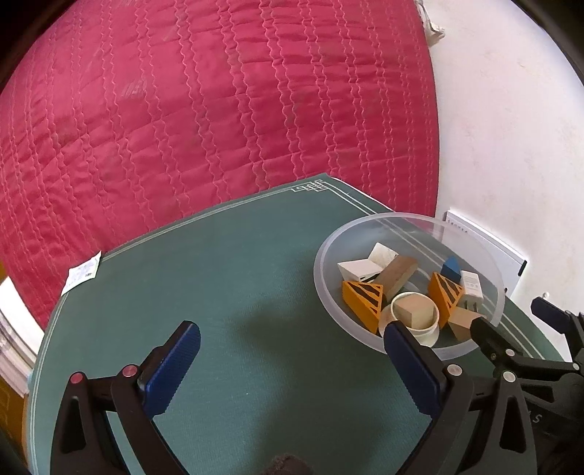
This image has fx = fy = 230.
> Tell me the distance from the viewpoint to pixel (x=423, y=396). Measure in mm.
62
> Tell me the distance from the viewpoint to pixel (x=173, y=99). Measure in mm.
351
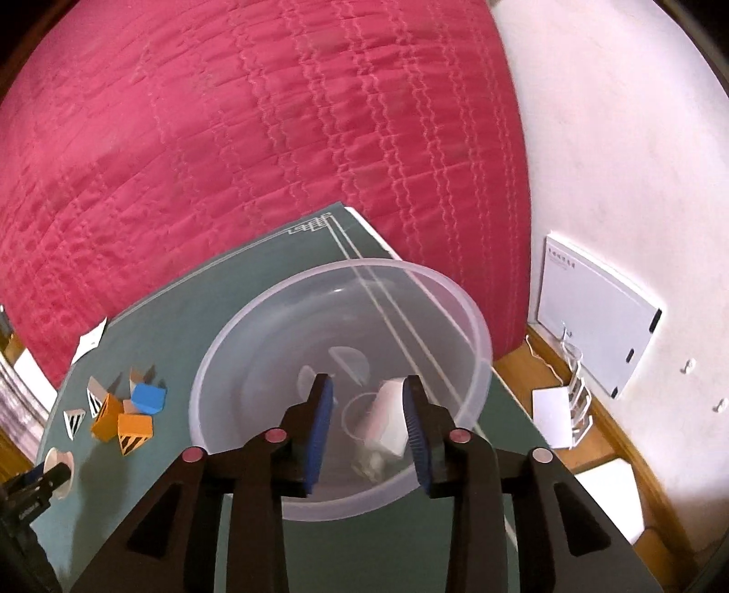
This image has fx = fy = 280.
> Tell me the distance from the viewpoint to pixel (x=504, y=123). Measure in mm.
510
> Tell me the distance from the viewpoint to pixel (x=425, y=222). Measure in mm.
597
